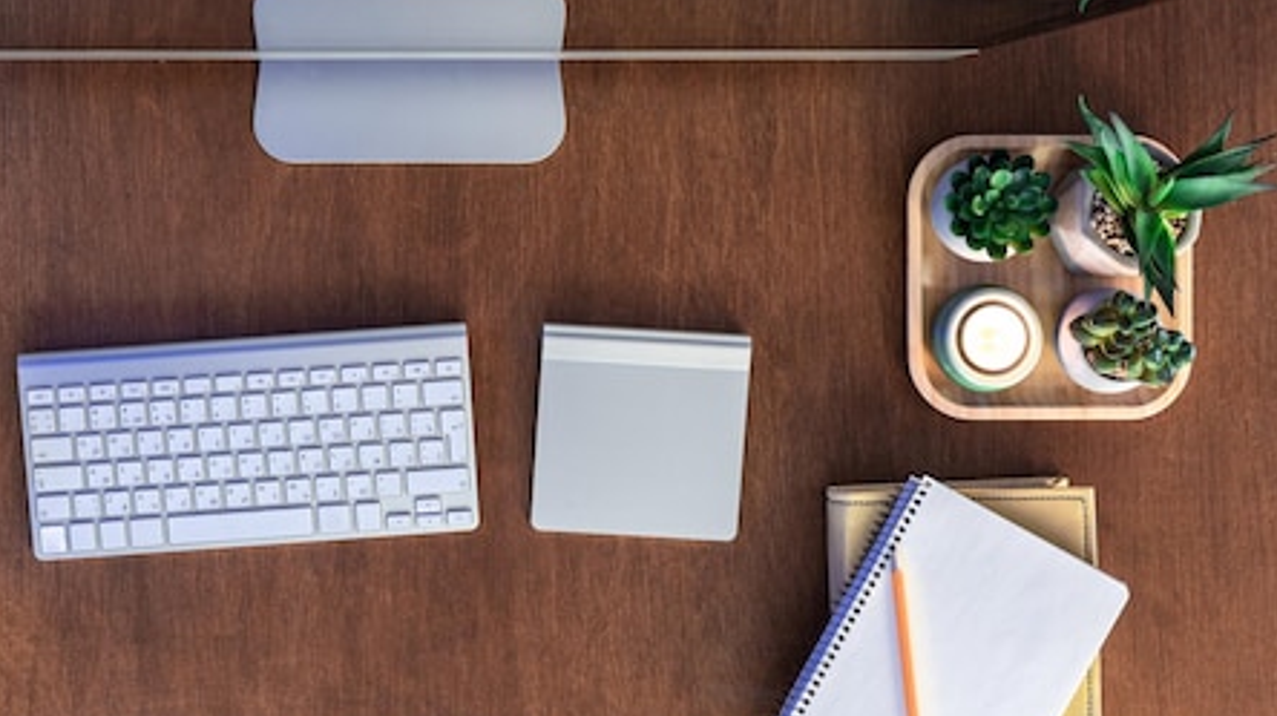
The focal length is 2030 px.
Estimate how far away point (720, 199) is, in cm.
125.4
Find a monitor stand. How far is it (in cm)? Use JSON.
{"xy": [409, 70], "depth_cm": 123.8}
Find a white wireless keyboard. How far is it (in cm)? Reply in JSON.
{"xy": [248, 444], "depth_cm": 124.3}
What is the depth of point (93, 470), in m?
1.241
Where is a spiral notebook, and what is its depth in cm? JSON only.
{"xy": [964, 680], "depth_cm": 120.1}
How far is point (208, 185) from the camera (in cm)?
125.7
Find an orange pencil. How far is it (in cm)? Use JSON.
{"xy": [913, 711], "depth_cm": 119.5}
